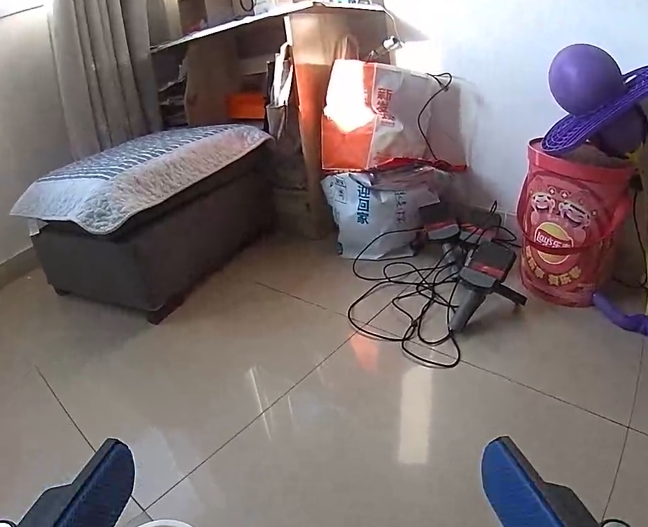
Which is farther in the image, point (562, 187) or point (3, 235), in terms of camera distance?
point (3, 235)

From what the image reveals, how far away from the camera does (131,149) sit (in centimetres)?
111.1

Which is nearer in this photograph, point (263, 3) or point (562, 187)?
point (562, 187)

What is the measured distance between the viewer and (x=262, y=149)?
1.219m

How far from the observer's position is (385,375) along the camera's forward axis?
29.77 inches

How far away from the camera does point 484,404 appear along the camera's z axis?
2.178 feet

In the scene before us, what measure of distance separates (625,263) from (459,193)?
0.500m

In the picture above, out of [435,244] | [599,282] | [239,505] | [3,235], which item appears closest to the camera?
[239,505]

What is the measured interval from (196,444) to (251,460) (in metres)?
0.108

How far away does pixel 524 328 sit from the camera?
0.830 meters

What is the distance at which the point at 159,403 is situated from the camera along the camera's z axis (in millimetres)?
741

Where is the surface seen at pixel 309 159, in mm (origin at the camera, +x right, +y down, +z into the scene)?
(-40, -295, 1192)

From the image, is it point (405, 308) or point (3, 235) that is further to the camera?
point (3, 235)

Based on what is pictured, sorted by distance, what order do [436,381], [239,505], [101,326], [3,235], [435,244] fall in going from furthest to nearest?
[3,235] → [435,244] → [101,326] → [436,381] → [239,505]

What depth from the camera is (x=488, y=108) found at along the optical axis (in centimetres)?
104.6

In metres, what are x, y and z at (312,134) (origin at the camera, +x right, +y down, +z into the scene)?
(-0.031, -0.364, 1.166)

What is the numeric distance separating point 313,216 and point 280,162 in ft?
0.631

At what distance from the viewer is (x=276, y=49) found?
143.8 centimetres

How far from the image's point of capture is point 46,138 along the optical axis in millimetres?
1391

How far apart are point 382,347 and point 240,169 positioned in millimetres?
649

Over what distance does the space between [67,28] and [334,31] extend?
2.951 feet

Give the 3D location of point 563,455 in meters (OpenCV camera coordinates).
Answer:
(0.379, 0.284, 0.544)

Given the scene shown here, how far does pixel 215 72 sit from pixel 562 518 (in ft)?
5.621
